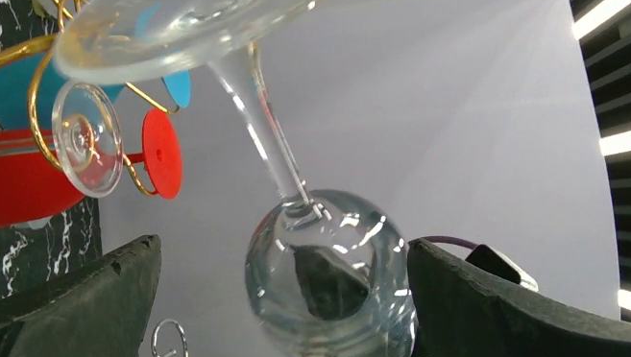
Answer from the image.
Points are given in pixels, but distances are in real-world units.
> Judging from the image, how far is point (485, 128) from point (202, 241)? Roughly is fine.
It's about 23 inches.
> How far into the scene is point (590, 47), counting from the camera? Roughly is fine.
110 inches or so.
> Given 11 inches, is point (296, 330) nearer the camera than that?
yep
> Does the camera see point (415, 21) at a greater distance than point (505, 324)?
yep
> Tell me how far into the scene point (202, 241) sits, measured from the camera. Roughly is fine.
Depth: 33 inches.
